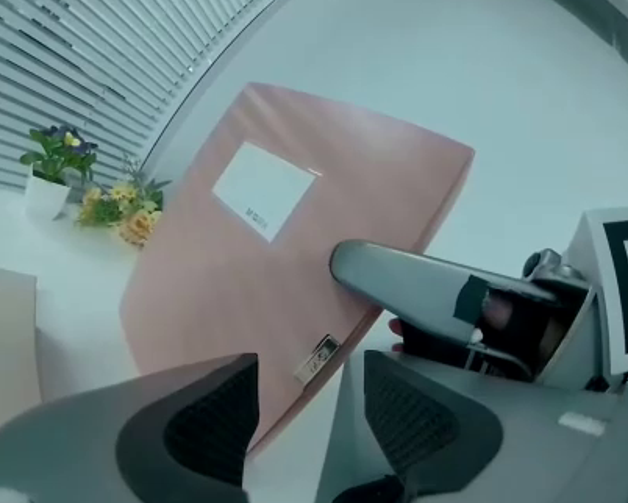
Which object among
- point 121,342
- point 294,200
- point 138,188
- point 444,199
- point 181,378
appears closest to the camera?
point 181,378

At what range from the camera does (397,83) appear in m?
0.607

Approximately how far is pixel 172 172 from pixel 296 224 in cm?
53.4

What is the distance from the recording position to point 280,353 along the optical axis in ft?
0.463

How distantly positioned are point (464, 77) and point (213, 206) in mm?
862

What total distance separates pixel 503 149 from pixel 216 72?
2.676ft

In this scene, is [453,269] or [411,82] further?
[411,82]

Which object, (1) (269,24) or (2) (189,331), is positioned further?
(1) (269,24)

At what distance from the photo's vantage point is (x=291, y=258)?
150mm

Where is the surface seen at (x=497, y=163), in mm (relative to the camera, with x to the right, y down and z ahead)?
(543, -255, 562)

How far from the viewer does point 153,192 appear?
1.320ft

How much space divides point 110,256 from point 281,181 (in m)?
0.350

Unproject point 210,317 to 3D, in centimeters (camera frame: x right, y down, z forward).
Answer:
(-8.0, 5.2, 17.1)

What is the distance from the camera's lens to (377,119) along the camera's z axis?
14.4 cm

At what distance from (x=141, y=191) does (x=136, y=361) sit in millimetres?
320

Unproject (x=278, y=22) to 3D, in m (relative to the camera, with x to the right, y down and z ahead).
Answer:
(-0.094, -0.588, 0.451)

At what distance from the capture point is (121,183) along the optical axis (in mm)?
347

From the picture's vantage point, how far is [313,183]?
15.4 cm

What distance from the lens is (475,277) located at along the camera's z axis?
0.081 metres

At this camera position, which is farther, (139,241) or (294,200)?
(139,241)

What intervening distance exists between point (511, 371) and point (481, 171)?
700 millimetres

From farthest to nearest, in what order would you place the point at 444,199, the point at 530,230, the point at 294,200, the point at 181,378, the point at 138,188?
the point at 530,230 > the point at 138,188 > the point at 294,200 > the point at 444,199 > the point at 181,378

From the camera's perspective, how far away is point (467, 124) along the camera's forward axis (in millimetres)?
575
